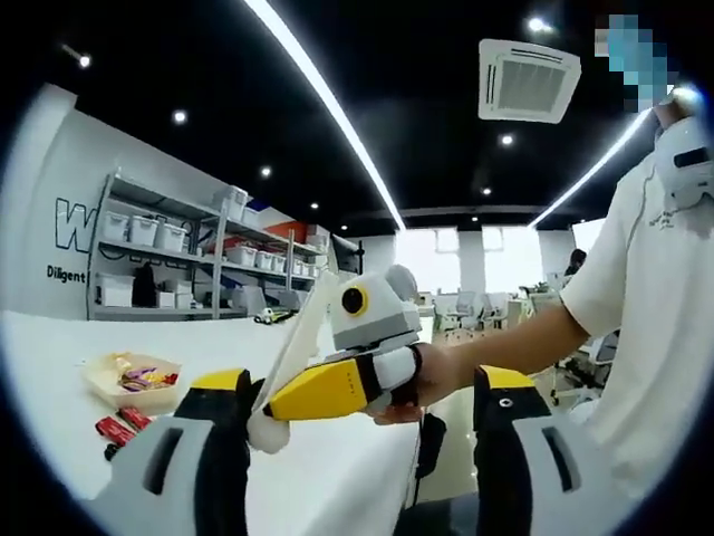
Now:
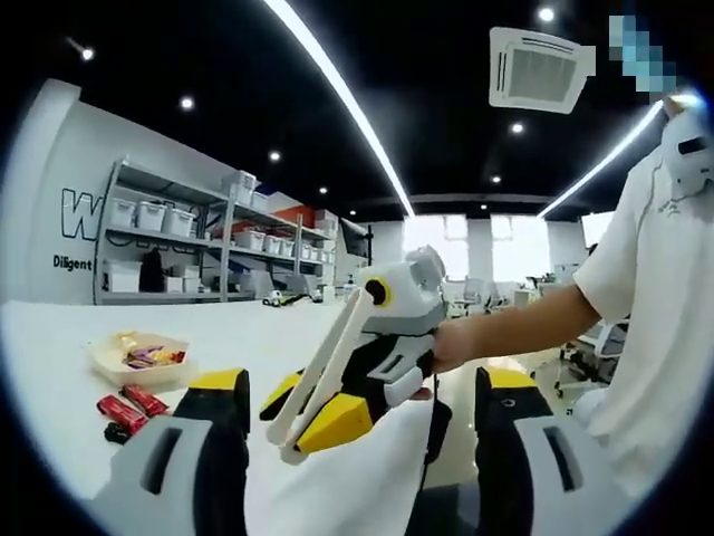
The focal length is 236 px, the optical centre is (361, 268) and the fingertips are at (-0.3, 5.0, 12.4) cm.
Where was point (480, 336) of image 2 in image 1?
[466, 360]
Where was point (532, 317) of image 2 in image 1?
[518, 337]
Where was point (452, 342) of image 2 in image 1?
[437, 364]
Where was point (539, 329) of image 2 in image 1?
[526, 348]
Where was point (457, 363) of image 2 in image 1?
[444, 392]
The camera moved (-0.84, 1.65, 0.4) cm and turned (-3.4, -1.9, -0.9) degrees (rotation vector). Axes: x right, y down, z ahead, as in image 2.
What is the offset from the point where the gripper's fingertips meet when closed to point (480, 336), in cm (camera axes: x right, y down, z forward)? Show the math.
Same point in image 1: (466, 360)
Lens distortion: too large to triangulate
Depth by eye ≈ 24.5 cm
Right of the camera ≈ 14.0 cm
Down from the camera ≈ 8.1 cm
Offset = (right, down, depth) − fingertips = (14.0, 8.1, 24.5) − (-0.3, 5.0, 12.4) = (14.3, 3.1, 12.1) cm
Would closing now pinch that exact spot? no
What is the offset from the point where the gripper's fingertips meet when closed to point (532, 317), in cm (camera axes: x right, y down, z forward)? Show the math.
Same point in image 1: (518, 337)
Lens distortion: too large to triangulate
Depth by eye ≈ 23.8 cm
Right of the camera ≈ 21.8 cm
Down from the camera ≈ 6.3 cm
Offset = (right, down, depth) − fingertips = (21.8, 6.3, 23.8) − (-0.3, 5.0, 12.4) = (22.1, 1.3, 11.4) cm
Would closing now pinch that exact spot? no
